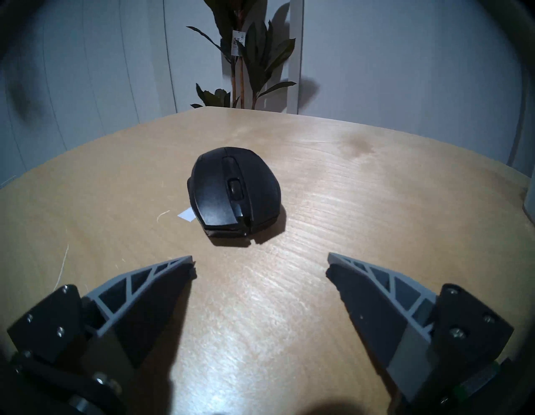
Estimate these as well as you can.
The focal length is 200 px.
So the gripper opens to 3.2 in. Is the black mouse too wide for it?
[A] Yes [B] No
[B] No
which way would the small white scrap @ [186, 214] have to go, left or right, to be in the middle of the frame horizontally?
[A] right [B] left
[A] right
